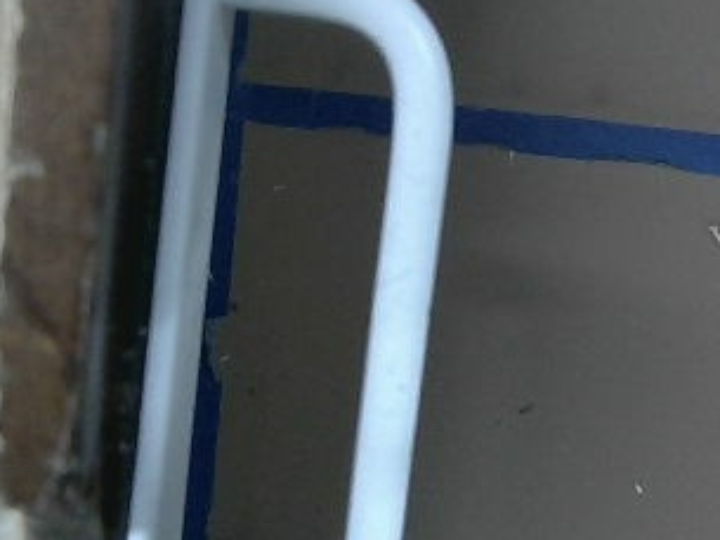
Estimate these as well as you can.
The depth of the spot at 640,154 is 25.1 cm.
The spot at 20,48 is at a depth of 10.2 cm.
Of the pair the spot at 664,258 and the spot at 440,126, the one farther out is the spot at 664,258.
